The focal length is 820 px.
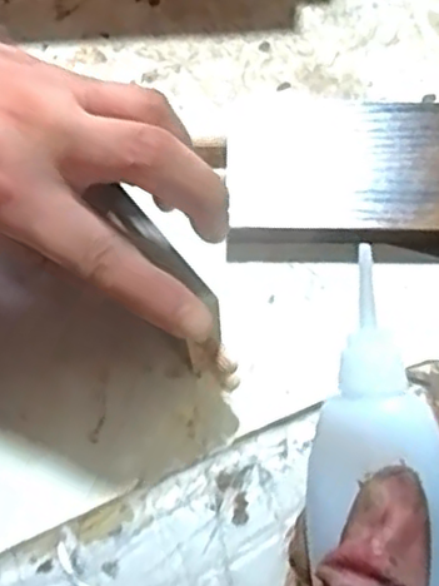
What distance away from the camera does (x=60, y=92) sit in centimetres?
27.8

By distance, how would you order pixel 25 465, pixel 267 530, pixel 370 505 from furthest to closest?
pixel 25 465 → pixel 267 530 → pixel 370 505

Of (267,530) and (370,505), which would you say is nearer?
(370,505)

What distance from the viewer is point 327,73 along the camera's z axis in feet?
1.298

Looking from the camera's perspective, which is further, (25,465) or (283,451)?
(25,465)

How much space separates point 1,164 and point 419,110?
198 millimetres

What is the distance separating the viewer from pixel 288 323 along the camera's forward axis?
35.5cm

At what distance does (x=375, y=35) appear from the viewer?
1.330 ft

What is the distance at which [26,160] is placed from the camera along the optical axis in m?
0.270

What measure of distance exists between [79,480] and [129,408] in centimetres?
3.3

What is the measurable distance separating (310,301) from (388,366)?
14.1cm

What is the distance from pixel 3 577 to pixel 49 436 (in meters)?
0.084

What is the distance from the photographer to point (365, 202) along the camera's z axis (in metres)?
0.356

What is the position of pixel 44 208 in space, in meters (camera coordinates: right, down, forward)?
(-0.057, -0.028, 0.270)

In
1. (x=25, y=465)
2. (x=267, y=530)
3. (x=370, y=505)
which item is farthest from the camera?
(x=25, y=465)

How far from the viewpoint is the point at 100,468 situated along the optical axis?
0.333 m

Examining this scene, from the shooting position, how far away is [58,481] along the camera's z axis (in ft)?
1.090

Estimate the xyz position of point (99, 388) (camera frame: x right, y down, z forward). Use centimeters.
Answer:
(-4.9, 3.9, 34.6)

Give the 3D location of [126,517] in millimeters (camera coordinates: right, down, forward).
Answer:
(-29, 69, 265)

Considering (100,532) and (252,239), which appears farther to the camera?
(252,239)

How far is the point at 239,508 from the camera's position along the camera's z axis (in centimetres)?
26.3

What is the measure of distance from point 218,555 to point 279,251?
0.141 meters

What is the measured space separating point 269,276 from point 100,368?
81mm
